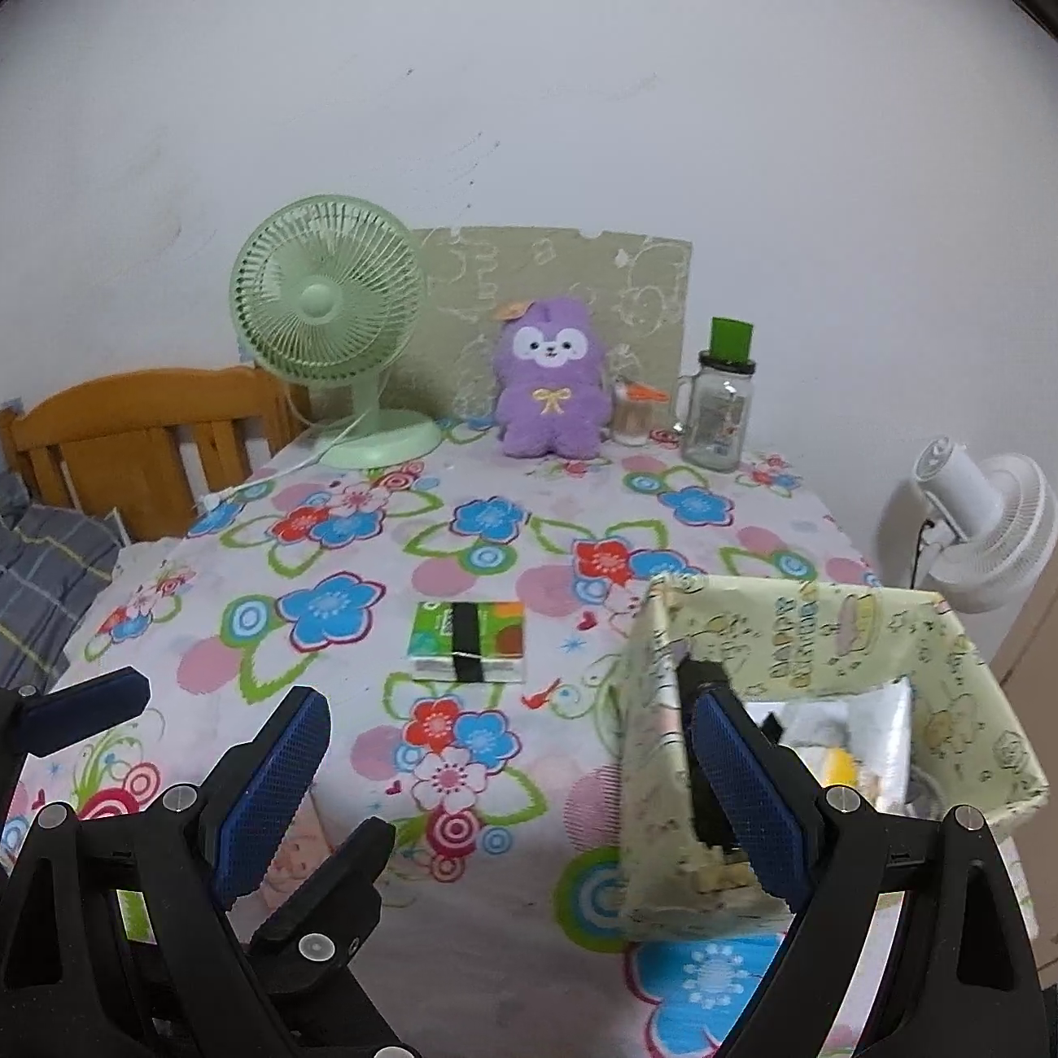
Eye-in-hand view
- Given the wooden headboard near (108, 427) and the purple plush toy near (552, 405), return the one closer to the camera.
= purple plush toy
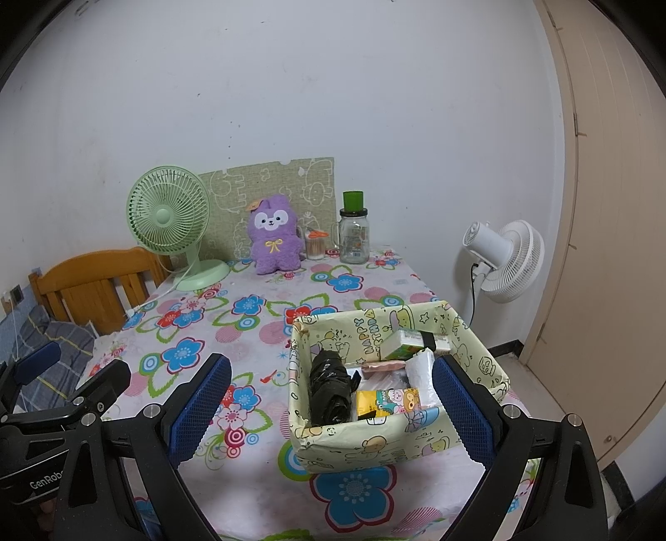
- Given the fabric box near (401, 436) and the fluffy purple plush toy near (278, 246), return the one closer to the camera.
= fabric box
